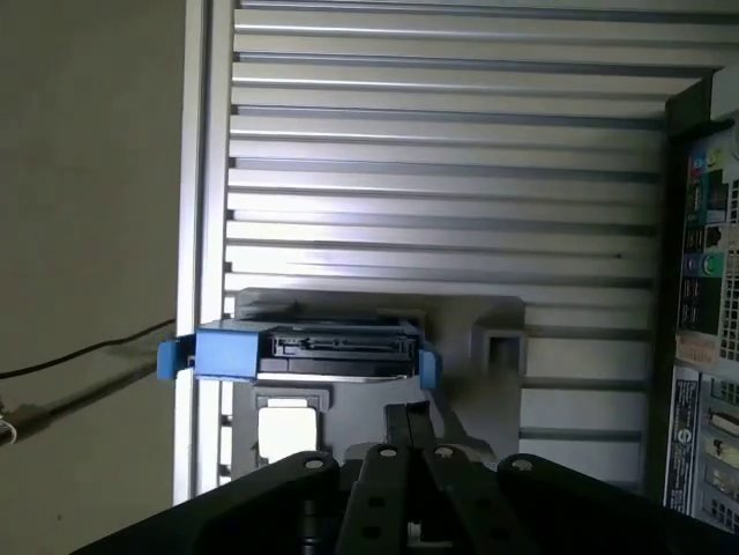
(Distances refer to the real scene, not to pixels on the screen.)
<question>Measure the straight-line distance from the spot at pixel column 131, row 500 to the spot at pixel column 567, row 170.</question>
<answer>Around 1.354m.</answer>
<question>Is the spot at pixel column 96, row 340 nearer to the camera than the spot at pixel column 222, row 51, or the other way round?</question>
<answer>The spot at pixel column 222, row 51.</answer>
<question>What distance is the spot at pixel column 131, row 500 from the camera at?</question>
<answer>Around 1.204m.</answer>
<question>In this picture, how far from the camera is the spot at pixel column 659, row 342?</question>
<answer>Around 0.331m.</answer>
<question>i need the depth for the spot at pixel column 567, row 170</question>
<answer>Around 0.339m.</answer>
